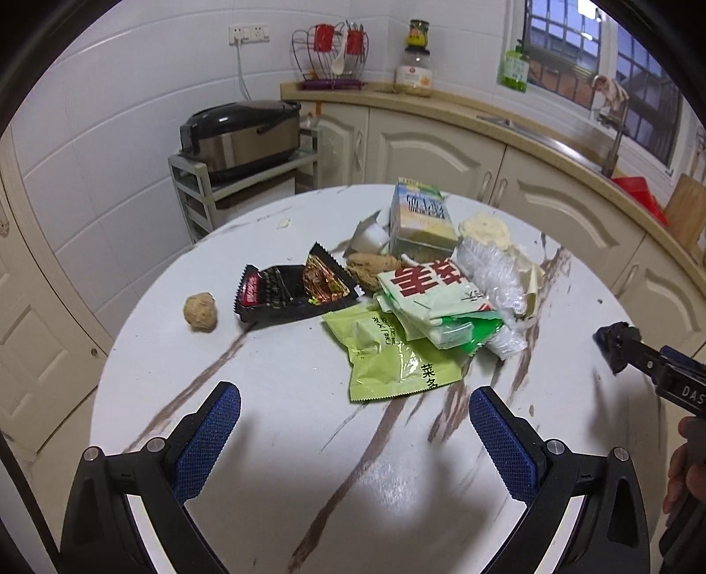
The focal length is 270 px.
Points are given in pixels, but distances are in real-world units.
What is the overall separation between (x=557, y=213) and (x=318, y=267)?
689 millimetres

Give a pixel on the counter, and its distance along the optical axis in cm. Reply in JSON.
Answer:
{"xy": [274, 441], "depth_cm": 16.2}

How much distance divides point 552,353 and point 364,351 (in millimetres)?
177

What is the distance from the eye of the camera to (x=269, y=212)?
0.345 metres

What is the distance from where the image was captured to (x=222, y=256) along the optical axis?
0.282 m

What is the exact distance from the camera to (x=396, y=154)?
79.3 centimetres

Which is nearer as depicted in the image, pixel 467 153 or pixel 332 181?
pixel 467 153

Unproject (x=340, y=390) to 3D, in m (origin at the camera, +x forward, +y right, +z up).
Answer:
(0.190, -0.010, -0.051)

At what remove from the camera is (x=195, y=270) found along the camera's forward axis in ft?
0.874

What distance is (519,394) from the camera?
7.56 inches

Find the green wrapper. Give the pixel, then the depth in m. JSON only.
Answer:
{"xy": [388, 364], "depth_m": 0.195}

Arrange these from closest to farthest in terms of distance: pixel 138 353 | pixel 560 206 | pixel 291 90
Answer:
1. pixel 138 353
2. pixel 560 206
3. pixel 291 90

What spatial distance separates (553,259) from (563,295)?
3.05 inches

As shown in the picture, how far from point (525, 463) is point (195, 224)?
3.750 ft

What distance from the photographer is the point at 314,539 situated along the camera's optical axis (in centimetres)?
12.3

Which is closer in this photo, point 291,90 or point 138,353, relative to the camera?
point 138,353

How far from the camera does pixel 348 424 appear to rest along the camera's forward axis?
0.174 metres

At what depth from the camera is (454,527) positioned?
129mm

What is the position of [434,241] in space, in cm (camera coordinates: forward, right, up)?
(25.3, 7.2, 6.8)
